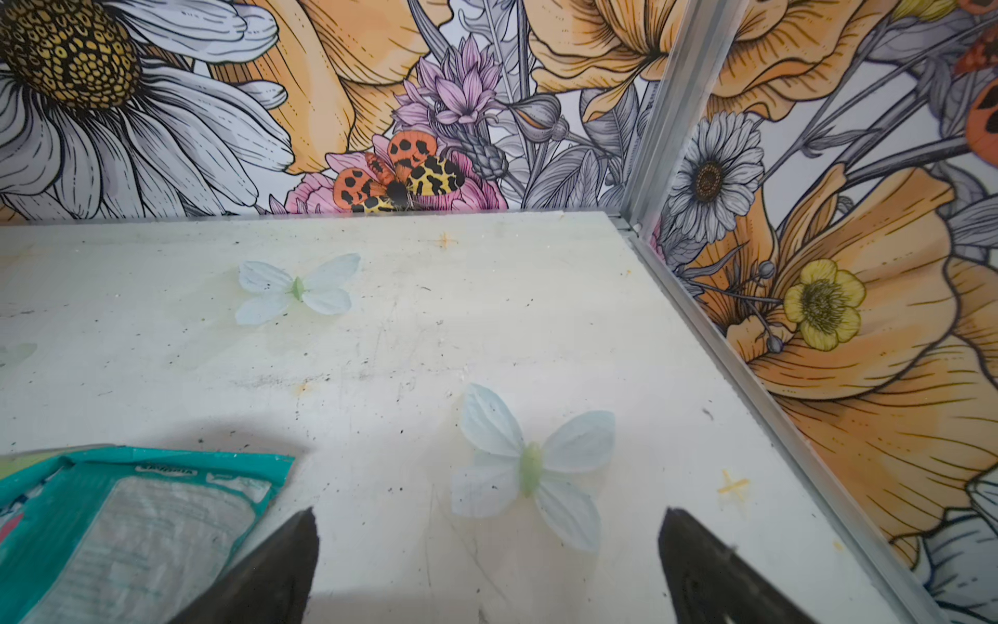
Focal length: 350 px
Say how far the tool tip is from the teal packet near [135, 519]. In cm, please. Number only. 14.0
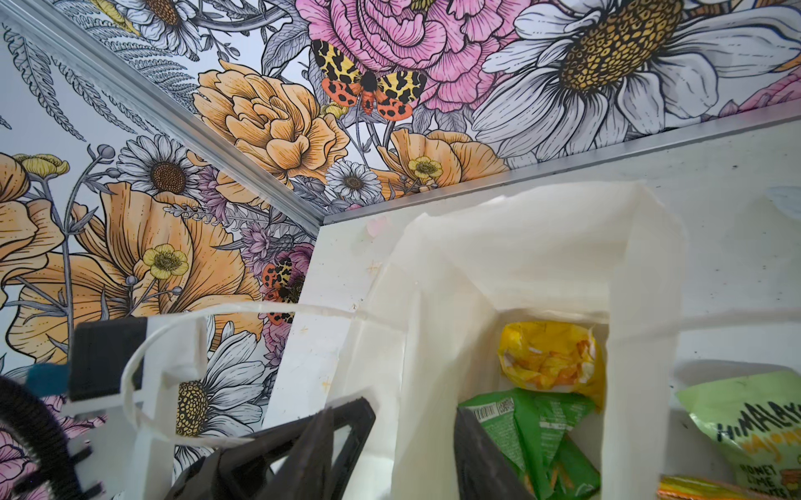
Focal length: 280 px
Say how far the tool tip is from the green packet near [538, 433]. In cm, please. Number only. 23.2
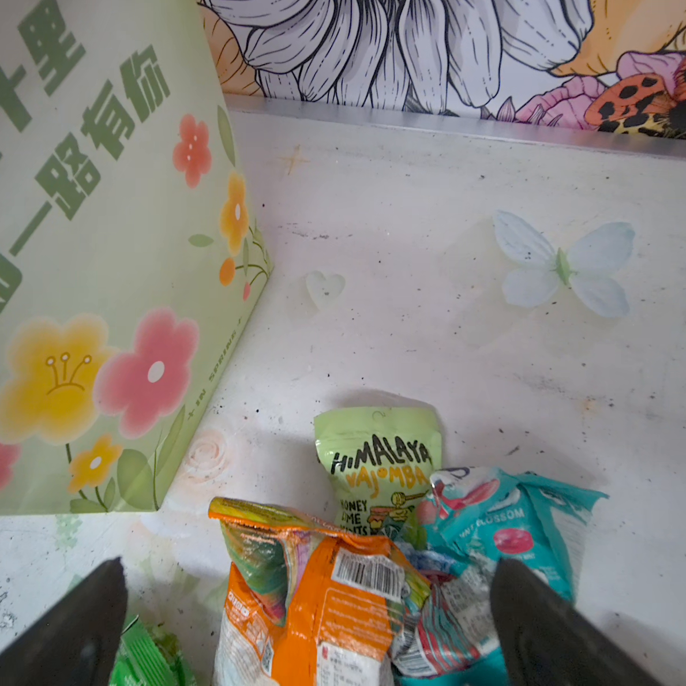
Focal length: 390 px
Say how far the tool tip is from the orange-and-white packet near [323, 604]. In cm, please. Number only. 10.2
